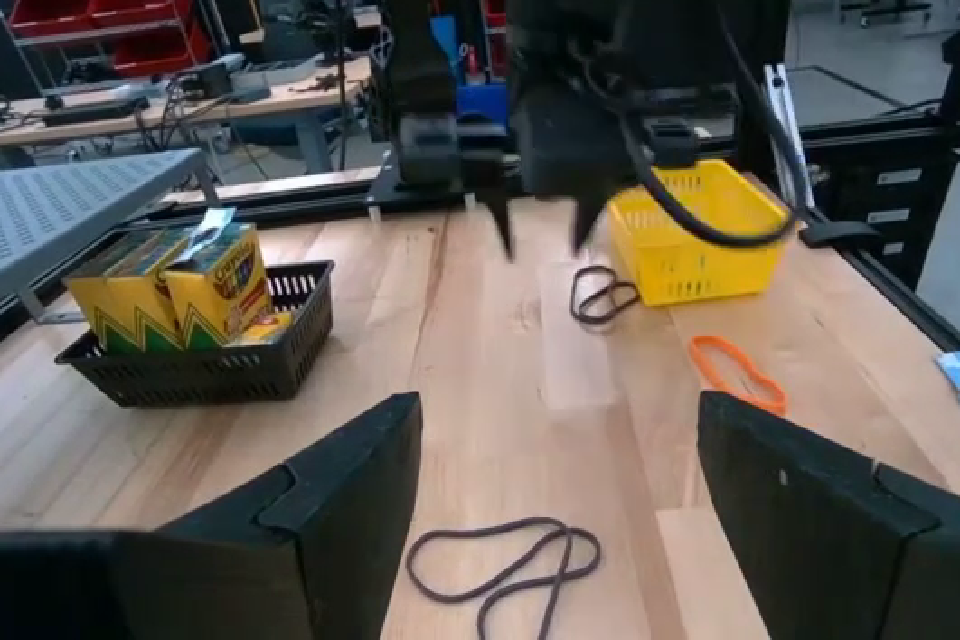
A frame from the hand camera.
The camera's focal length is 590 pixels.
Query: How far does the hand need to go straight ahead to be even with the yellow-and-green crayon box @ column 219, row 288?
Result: Around 0.248 m forward.
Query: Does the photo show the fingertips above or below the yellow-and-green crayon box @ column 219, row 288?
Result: In the photo, the fingertips are below the yellow-and-green crayon box @ column 219, row 288.
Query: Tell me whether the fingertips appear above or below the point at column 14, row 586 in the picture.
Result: In the picture, the fingertips are above the point at column 14, row 586.
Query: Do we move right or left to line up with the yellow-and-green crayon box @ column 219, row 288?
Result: Easy: left.
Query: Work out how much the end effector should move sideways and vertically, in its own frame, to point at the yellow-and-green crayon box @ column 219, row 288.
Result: The gripper should go 0.191 m left and 0.049 m down.
